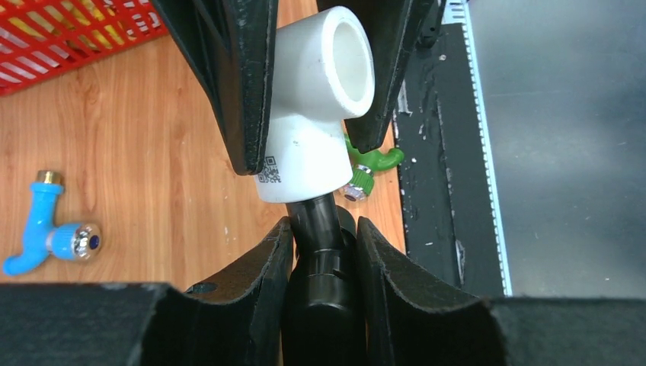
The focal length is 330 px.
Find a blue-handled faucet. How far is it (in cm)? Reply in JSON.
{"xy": [70, 240], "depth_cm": 32.0}
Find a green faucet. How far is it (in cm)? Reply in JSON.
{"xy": [373, 162], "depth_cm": 39.0}
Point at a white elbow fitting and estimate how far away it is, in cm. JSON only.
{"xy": [324, 70], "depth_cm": 9.2}
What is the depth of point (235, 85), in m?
0.091
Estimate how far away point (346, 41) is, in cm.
10.5
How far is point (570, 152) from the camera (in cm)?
45.1
